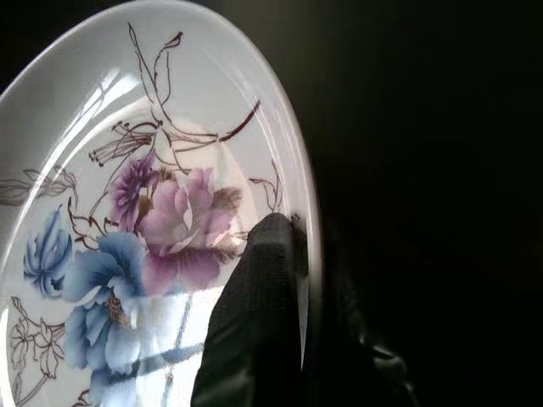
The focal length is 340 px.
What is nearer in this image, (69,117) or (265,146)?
(265,146)

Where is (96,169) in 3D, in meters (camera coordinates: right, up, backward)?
(-0.082, 0.014, -0.160)

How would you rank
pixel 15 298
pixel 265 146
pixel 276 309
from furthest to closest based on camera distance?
1. pixel 15 298
2. pixel 265 146
3. pixel 276 309

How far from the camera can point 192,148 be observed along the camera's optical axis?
13.6 cm

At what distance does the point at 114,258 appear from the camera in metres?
0.141

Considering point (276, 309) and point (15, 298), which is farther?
point (15, 298)

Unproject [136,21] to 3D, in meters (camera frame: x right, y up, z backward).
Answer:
(-0.054, 0.071, -0.136)

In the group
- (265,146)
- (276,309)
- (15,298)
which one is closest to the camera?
(276,309)

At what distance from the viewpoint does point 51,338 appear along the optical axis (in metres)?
0.145

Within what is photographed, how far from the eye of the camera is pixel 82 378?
0.443 feet

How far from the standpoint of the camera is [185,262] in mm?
125

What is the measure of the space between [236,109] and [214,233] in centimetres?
4.6

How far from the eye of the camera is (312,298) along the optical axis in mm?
78

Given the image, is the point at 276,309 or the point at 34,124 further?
the point at 34,124

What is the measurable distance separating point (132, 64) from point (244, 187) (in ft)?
0.257

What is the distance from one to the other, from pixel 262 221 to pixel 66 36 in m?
0.131

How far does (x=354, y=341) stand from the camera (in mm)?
62

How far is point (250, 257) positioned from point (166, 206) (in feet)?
0.226

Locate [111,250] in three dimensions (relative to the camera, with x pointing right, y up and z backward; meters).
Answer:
(-0.067, -0.021, -0.143)

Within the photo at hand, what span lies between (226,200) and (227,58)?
5.0 cm

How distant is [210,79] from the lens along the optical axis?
0.130 meters

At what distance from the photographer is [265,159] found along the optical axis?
0.386 ft

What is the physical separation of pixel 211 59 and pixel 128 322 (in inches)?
4.09
